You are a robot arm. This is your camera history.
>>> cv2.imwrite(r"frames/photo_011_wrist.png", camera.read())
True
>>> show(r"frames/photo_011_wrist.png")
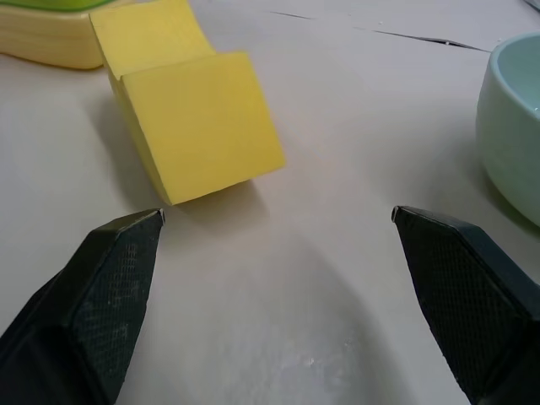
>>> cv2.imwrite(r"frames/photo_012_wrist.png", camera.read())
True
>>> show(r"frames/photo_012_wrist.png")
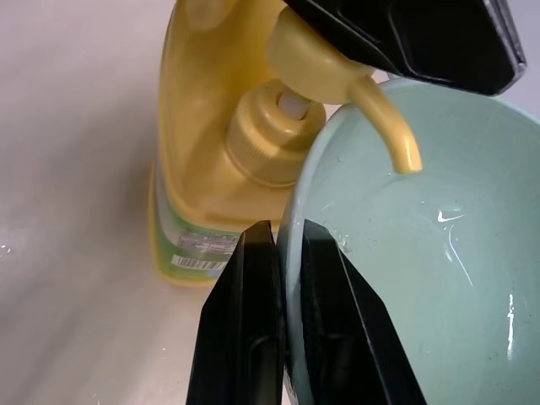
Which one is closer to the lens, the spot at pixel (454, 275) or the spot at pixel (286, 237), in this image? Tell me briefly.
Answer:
Going with the spot at pixel (286, 237).
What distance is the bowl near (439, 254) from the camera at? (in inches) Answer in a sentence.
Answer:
The depth is 5.3 in.
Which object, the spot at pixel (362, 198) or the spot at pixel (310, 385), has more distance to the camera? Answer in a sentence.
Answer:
My answer is the spot at pixel (362, 198).
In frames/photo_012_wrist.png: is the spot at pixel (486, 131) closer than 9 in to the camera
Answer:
yes
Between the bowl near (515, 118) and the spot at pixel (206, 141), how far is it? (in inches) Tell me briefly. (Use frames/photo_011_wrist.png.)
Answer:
Roughly 4.5 in in a straight line.
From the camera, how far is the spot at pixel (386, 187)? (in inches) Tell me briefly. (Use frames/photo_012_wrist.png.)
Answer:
Around 4.8 in.
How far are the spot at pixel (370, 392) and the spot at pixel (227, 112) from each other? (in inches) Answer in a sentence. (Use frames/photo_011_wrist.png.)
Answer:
I get 4.3 in.
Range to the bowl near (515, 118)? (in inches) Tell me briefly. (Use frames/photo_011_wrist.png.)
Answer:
About 4.8 in from the camera.
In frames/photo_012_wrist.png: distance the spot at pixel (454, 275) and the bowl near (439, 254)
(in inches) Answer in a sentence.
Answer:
My estimate is 0.5 in.
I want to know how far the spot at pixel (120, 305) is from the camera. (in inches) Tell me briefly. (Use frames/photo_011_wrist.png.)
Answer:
Roughly 2.8 in from the viewpoint.
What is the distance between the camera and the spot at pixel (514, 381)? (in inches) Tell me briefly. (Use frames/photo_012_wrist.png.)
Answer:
Looks like 5.2 in.
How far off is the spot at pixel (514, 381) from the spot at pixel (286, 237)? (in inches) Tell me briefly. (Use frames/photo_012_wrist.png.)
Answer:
5.0 in or so.
